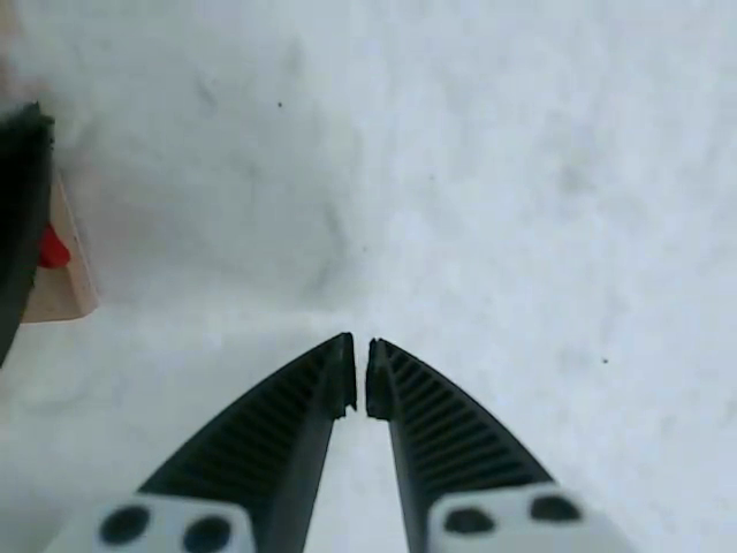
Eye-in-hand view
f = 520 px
Is the surface at (337, 476) farther from the camera than the surface at (582, 317)? Return a boolean.
True
Is the surface at (139, 358) farther from the camera than the surface at (559, 161)? Return a boolean.
True
From this vantage point, how far off is the surface at (677, 256)?
13 cm.
